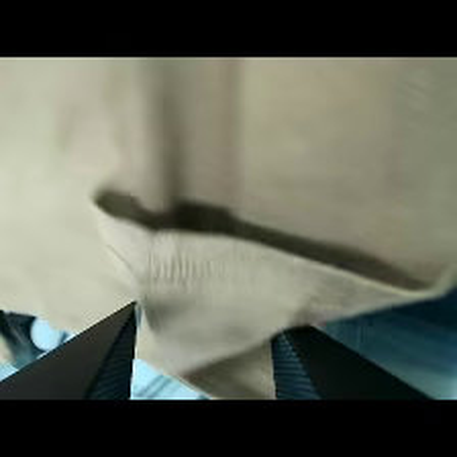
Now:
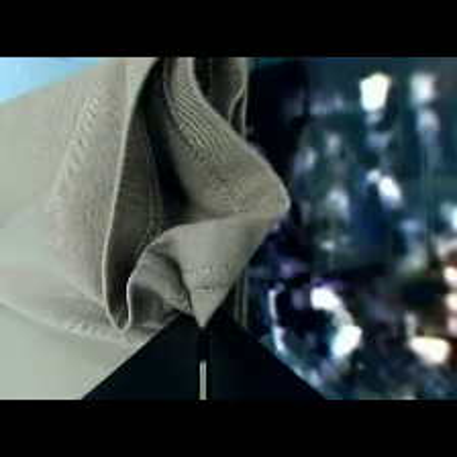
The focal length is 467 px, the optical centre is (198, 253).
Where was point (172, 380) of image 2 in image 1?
on the gripper
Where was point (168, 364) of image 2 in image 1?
on the gripper
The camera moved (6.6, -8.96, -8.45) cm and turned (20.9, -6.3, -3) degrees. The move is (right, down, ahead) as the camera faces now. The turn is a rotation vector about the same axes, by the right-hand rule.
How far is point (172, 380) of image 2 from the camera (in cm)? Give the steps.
Match in image 1: it moves with the camera, so can't triangulate
Estimated depth ≈ 13.1 cm
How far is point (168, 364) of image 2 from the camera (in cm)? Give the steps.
Match in image 1: it moves with the camera, so can't triangulate
Estimated depth ≈ 13.9 cm
